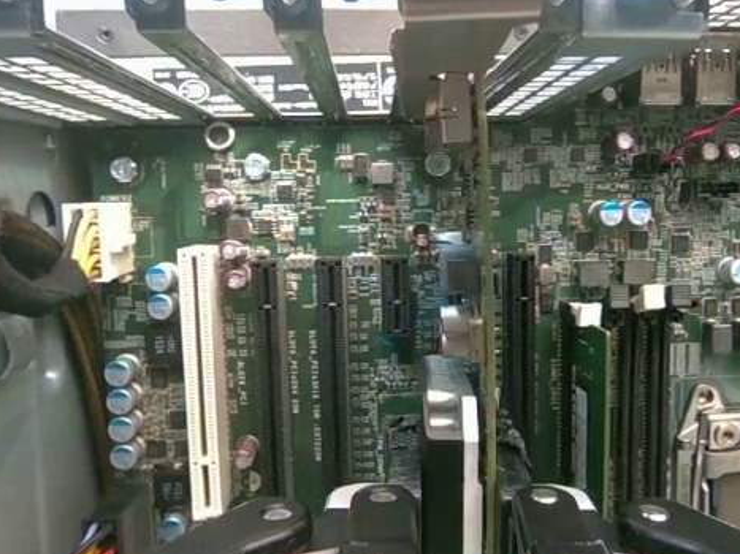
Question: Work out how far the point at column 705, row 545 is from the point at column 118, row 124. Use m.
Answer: Approx. 0.185 m.

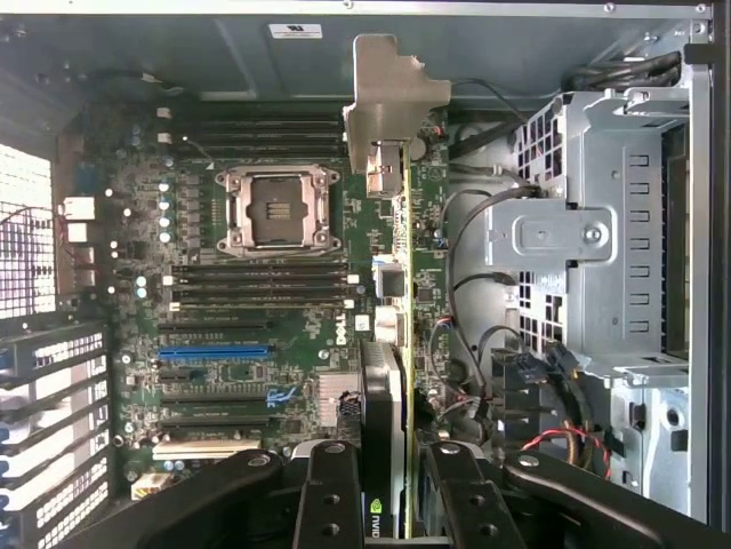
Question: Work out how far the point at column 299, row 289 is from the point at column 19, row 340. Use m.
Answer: Approx. 0.189 m.

